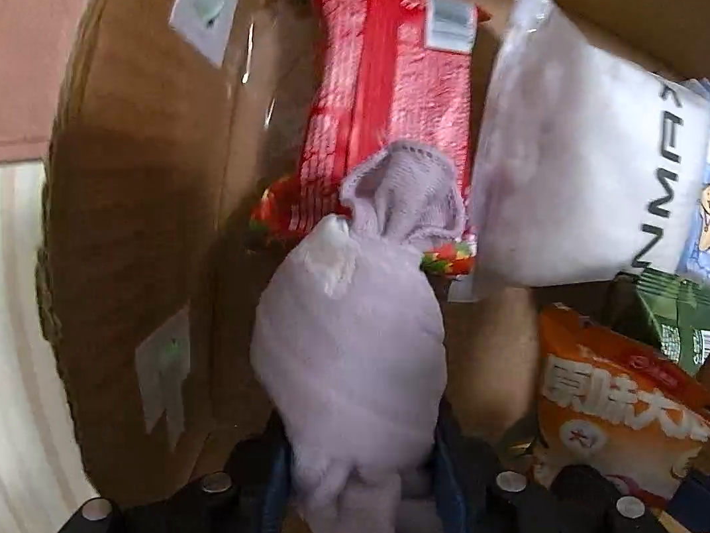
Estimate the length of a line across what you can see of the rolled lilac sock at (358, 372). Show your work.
Real span ≈ 4.4 cm
Edge pixels: (255, 372), (447, 373)
Span in the image = sqrt((447 - 255)^2 + (373 - 372)^2) = 192 px
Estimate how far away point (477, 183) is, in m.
0.142
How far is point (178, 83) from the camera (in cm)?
9.1
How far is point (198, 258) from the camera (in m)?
0.140
